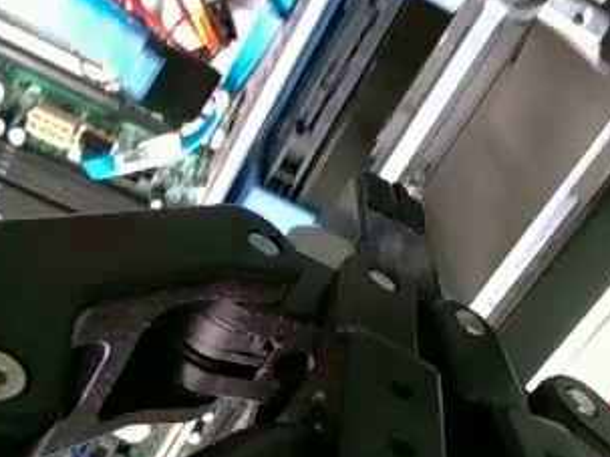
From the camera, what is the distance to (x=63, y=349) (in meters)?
0.08

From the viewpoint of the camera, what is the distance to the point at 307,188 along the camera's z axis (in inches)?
8.86

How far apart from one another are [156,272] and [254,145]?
0.13m

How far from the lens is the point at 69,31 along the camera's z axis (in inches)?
5.93

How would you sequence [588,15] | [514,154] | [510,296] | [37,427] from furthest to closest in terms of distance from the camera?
[514,154] → [510,296] → [588,15] → [37,427]

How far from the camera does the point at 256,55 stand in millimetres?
284

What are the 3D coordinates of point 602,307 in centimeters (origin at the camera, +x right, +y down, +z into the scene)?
(16.4, 4.3, 43.1)

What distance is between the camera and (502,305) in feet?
0.74

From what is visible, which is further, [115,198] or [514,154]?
[115,198]

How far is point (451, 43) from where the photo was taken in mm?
210

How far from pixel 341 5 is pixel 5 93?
0.20 m

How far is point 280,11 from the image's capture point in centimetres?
26.8

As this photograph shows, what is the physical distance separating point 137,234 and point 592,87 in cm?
19.7

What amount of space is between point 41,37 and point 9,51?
0.050ft

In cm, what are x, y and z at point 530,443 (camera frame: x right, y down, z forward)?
(2.8, 2.6, 9.5)

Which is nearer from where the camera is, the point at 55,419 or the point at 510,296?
the point at 55,419

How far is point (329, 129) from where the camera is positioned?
218 millimetres
